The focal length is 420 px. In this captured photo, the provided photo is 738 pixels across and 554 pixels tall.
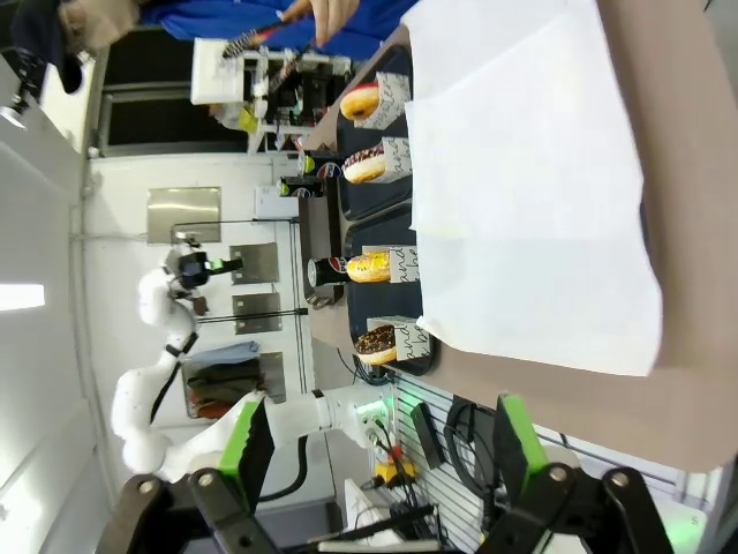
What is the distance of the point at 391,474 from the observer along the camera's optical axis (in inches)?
37.76

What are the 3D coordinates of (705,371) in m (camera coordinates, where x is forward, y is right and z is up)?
(0.227, 0.246, -0.058)

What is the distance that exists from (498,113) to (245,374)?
307.4 centimetres

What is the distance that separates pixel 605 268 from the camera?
0.292 metres

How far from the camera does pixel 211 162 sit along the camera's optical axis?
3.159 meters

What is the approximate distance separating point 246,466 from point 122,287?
3.428 meters

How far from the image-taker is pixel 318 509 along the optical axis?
3.069 metres

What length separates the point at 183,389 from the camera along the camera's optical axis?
9.911ft

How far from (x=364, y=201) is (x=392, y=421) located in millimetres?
556

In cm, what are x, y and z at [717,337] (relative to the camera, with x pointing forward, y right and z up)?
(21.7, 24.8, -3.3)

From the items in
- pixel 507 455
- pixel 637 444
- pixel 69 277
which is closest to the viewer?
pixel 507 455

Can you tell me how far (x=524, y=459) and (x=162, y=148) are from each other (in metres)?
3.717

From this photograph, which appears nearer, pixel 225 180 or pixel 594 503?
pixel 594 503

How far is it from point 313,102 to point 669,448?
2512 mm

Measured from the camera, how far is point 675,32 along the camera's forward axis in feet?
0.678

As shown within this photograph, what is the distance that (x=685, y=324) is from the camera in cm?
24.4

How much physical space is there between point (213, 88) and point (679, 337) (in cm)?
237.3

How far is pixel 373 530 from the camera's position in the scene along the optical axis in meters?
0.691

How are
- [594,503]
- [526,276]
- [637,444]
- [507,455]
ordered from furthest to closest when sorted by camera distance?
[526,276], [637,444], [507,455], [594,503]

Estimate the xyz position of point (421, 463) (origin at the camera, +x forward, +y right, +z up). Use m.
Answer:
(0.901, 0.134, -0.395)

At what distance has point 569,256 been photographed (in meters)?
0.330

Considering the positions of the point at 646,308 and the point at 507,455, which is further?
the point at 646,308
